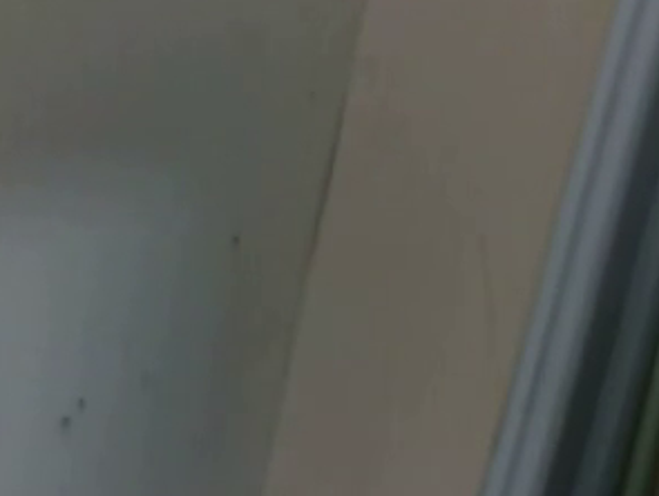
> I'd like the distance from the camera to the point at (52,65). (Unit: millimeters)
127 millimeters
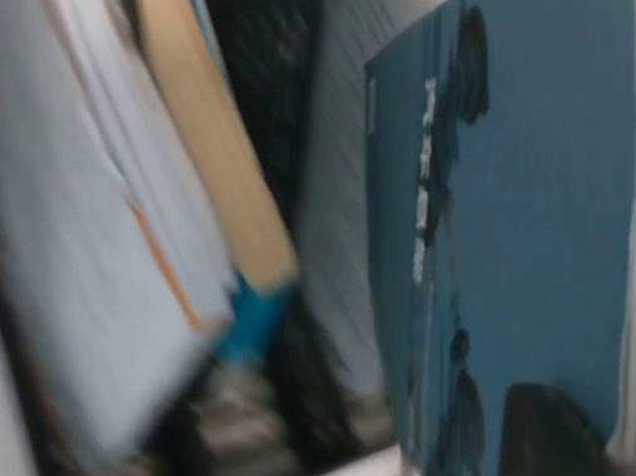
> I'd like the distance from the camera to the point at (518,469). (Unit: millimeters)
102 millimeters
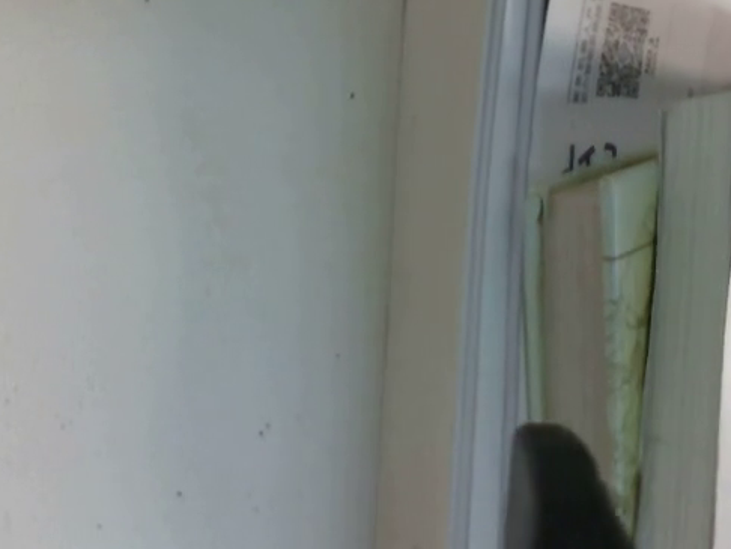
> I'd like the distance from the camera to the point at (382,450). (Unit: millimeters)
251 millimeters
